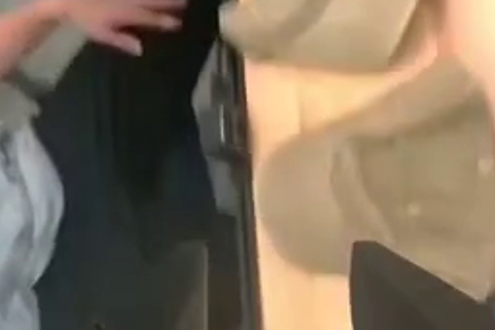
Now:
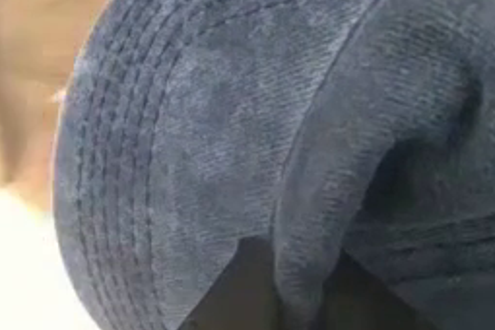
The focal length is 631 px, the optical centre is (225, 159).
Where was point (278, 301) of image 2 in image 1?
on the gripper
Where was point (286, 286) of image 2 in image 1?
on the gripper
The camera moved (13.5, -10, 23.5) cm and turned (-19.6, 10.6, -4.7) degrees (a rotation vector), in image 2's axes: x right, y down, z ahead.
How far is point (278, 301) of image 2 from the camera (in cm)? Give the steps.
Match in image 1: it moves with the camera, so can't triangulate
Depth ~ 8.4 cm
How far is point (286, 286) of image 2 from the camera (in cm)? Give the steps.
Match in image 1: it moves with the camera, so can't triangulate
Depth ~ 8.9 cm
